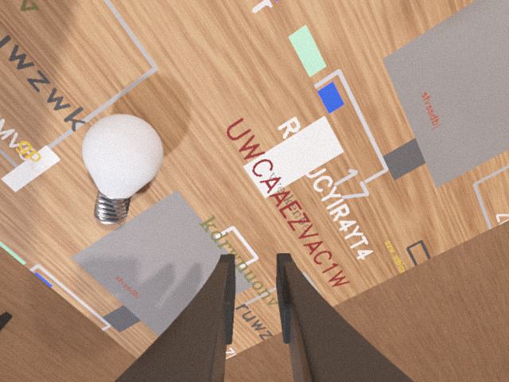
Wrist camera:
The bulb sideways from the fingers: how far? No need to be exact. To line the gripper up with the bulb, it needs to move 0.09 m left.
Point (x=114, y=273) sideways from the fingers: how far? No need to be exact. To line the gripper up with point (x=114, y=273), it needs to move 0.14 m left.
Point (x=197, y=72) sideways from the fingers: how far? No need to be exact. To line the gripper up with point (x=197, y=72), it needs to move 0.04 m left.
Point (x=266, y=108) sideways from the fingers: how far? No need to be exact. To line the gripper up with point (x=266, y=108), it needs to move 0.01 m right.
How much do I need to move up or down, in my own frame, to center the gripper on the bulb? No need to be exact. In the gripper frame, the bulb's up/down displacement from the approach line is 0.03 m up.
